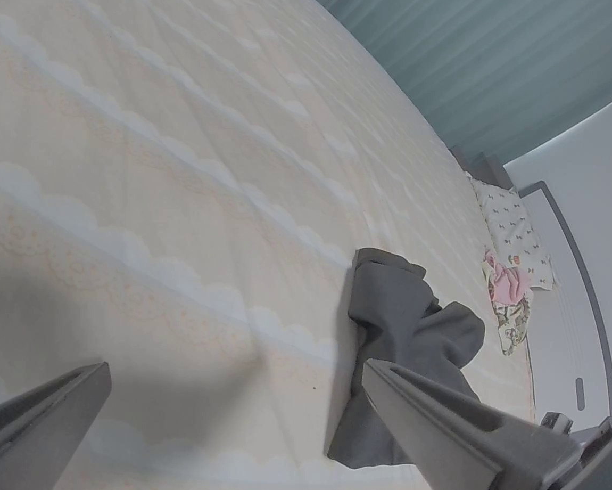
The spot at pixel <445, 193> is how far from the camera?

77 centimetres.

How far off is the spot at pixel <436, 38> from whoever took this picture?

126 centimetres.

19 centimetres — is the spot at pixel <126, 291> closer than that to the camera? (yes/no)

Yes.

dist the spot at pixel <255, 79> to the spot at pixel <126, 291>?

24 centimetres.

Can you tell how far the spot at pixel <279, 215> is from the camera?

19 centimetres.

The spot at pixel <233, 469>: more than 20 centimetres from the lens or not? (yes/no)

No.

